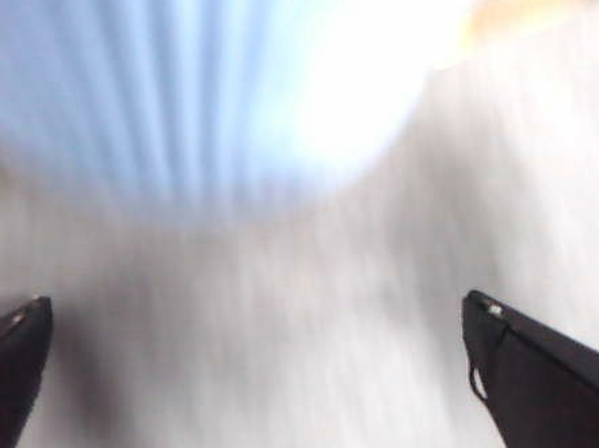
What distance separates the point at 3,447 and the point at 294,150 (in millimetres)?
91

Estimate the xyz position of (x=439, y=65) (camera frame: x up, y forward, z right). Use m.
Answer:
(0.042, 0.163, 0.037)

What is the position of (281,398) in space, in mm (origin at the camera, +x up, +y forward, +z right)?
(-42, 153, -5)

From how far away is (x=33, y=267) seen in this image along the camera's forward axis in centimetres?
14.4

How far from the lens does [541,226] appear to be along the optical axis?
0.542 ft

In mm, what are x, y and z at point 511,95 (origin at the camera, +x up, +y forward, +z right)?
(34, 166, 56)

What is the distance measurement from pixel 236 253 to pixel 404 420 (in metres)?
0.058

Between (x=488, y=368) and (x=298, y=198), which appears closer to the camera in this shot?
(x=488, y=368)

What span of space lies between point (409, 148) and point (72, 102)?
0.086 meters

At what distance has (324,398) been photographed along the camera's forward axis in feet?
0.506

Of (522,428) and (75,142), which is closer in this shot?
(522,428)

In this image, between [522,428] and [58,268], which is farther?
[58,268]

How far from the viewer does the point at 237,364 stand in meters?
0.151

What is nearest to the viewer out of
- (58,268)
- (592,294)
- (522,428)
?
(522,428)

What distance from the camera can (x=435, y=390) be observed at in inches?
6.24

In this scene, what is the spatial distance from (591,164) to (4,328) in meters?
0.147

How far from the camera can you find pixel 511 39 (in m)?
0.167

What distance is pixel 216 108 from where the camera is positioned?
153 mm

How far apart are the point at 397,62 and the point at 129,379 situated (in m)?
0.104

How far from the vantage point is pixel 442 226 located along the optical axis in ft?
0.529

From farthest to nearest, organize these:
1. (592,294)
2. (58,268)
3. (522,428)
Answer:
1. (592,294)
2. (58,268)
3. (522,428)

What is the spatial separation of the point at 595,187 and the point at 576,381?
0.085 meters

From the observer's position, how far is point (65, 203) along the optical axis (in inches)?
5.75
